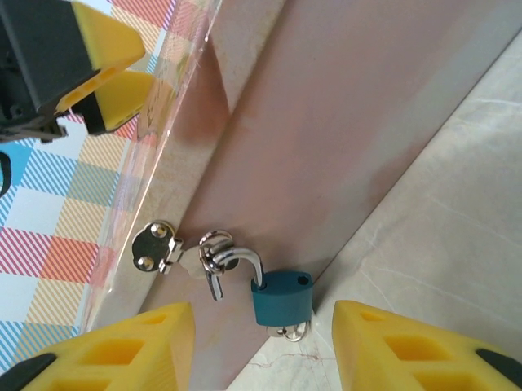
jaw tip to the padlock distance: 3.8 centimeters.
